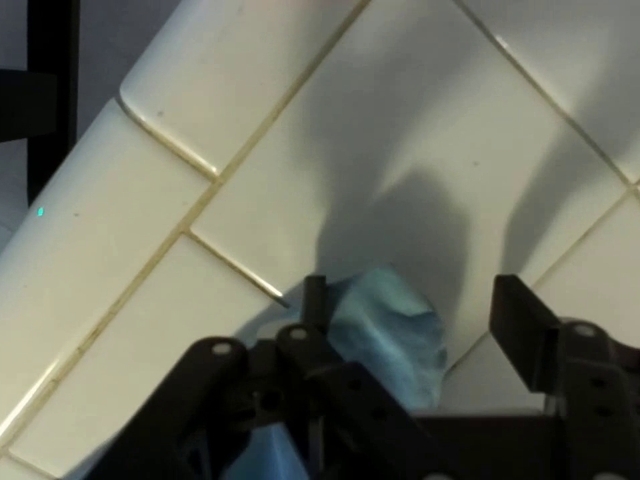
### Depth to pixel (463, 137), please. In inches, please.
6.4 in

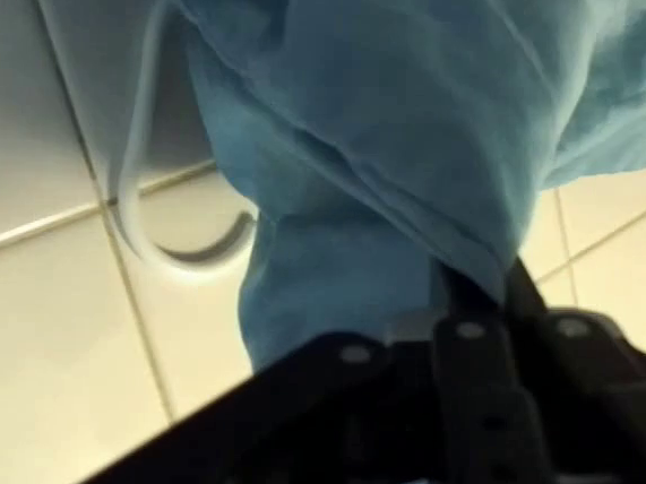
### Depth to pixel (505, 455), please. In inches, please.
3.7 in

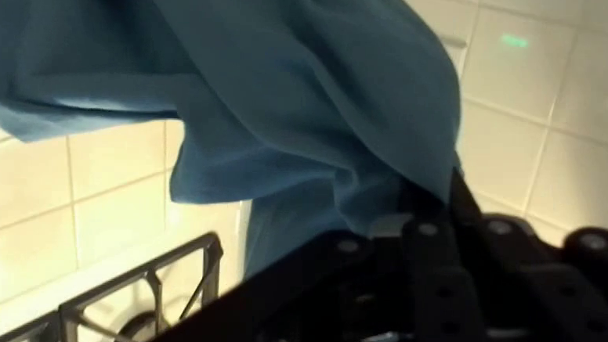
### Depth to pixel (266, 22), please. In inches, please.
5.8 in

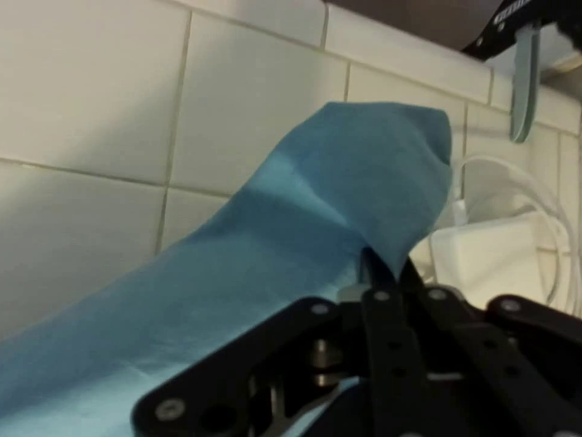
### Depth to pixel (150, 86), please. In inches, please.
10.5 in

